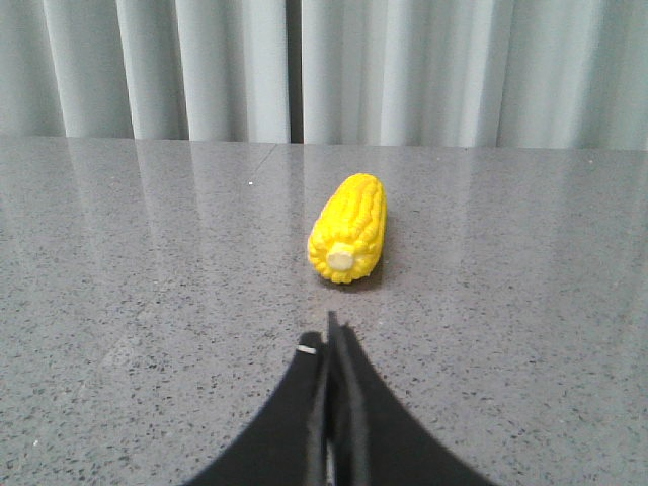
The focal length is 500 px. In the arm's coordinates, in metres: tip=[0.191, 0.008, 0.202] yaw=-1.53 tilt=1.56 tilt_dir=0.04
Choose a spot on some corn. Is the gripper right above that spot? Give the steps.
Corn: at (347, 235)
Where the gripper would land: below the picture
Error right in the picture ≈ 0.010 m
Error up in the picture ≈ 0.203 m
Picture right, in the arm's axes = (cos(yaw), sin(yaw)) = (cos(-1.53), sin(-1.53)) = (0.041, -0.999)
Picture up, in the arm's axes = (-sin(yaw), cos(yaw)) = (0.999, 0.041)
Move = error right × picture right + error up × picture up = 0.010 × (0.041, -0.999) + 0.203 × (0.999, 0.041) = (0.203, -0.002) m
Target = tip + move = (0.191, 0.008) + (0.203, -0.002) = (0.394, 0.006) m
Distance to move = √(0.203² + (-0.002)²) = 0.203 m
Lined up (within 0.02 m)? 0.203 ≥ 0.02, so no
